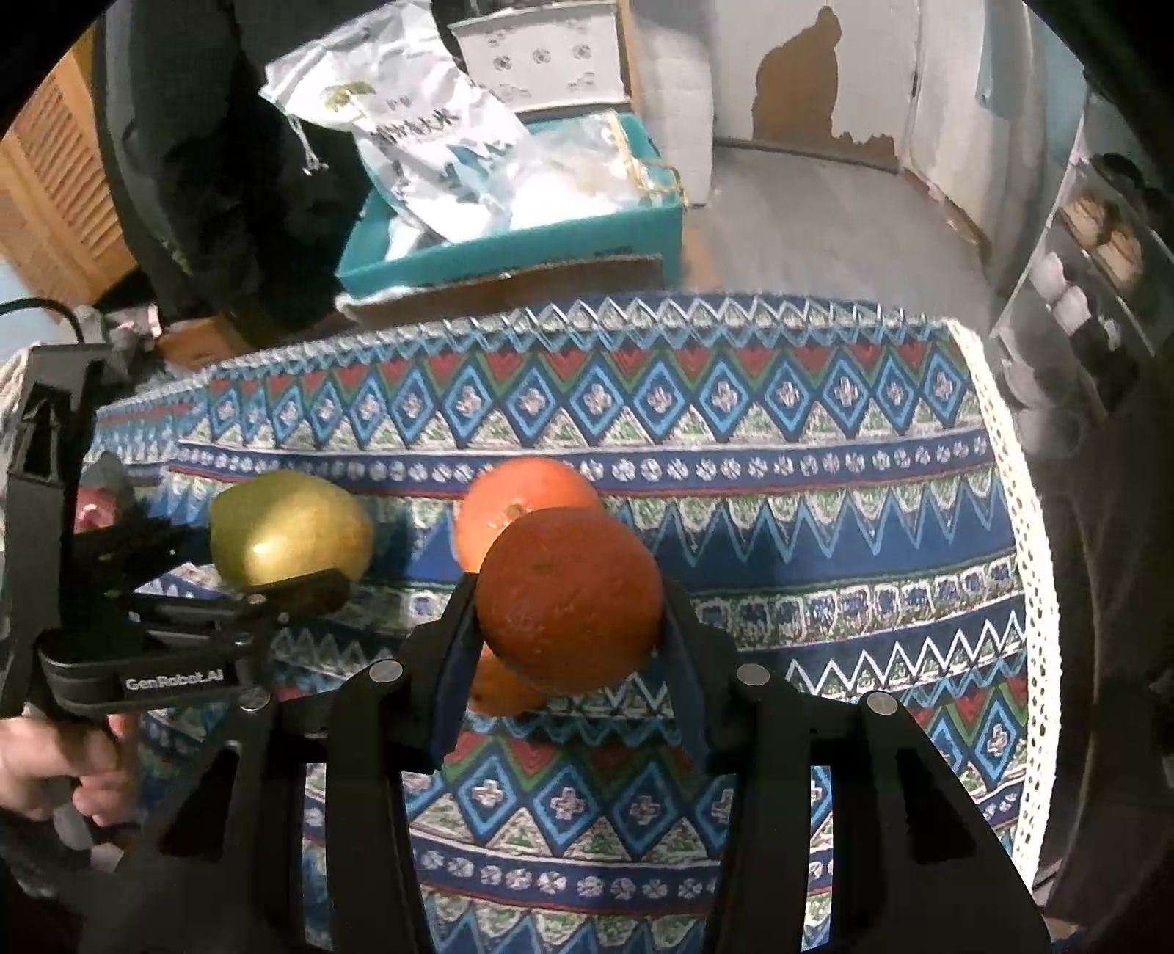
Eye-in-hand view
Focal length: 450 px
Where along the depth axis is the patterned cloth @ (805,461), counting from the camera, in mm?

About 216 millimetres.

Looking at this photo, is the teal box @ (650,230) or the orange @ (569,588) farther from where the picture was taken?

I think the teal box.

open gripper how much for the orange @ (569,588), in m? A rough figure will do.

I'd estimate 0.04 metres.

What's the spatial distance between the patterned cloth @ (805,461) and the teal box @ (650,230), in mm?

I'd say 276 millimetres.

